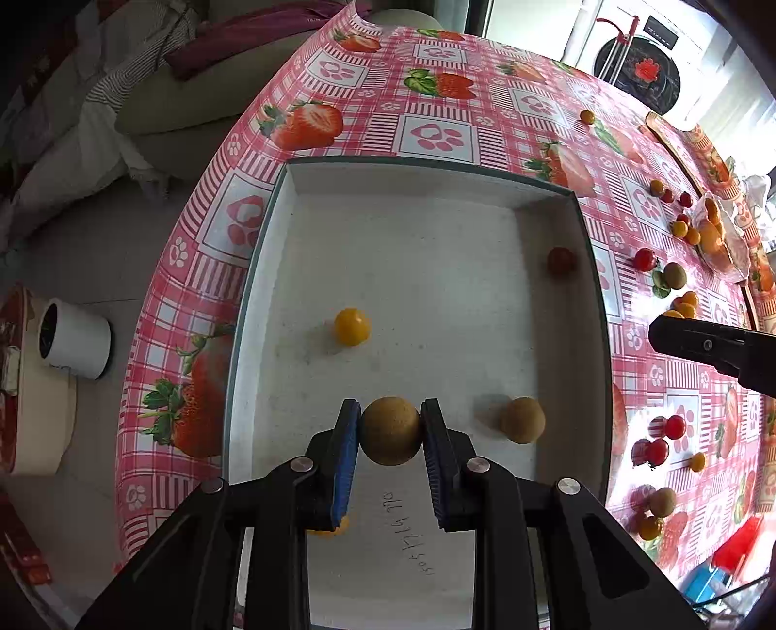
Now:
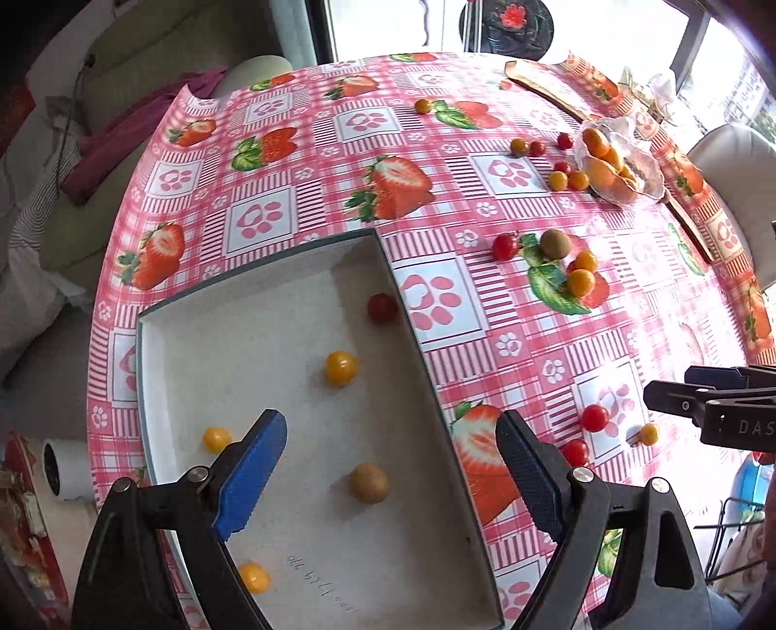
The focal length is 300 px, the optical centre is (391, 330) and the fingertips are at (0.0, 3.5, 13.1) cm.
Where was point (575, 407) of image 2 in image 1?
[662, 413]
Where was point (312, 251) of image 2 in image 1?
[507, 182]
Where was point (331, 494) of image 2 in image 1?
[473, 424]
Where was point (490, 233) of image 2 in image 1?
[632, 244]
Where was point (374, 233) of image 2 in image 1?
[572, 195]
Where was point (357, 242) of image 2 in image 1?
[552, 195]
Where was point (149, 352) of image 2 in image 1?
[282, 206]
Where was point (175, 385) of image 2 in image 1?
[296, 253]
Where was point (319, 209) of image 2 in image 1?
[501, 156]
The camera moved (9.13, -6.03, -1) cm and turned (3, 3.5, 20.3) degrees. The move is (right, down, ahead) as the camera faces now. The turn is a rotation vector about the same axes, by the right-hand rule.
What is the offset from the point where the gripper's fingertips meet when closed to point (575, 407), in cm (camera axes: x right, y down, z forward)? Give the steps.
Match in image 1: (662, 413)
Lens distortion: too large to triangulate
Estimated depth ≈ 18.8 cm
Right of the camera ≈ 13.7 cm
Down from the camera ≈ 5.7 cm
From the fingertips = (right, down, depth) - fingertips = (13.7, 5.7, 18.8) - (0.0, 3.5, 13.1) = (13.7, 2.2, 5.7) cm
Between the fingers? no
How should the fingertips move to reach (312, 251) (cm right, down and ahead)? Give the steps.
Match in image 1: (507, 182)
Lens distortion: too large to triangulate
Estimated depth ≈ 19.9 cm
Right of the camera ≈ -5.5 cm
Down from the camera ≈ -5.5 cm
From the fingertips = (right, down, depth) - fingertips = (-5.5, -5.5, 19.9) - (0.0, 3.5, 13.1) = (-5.5, -9.0, 6.8) cm
Between the fingers? no
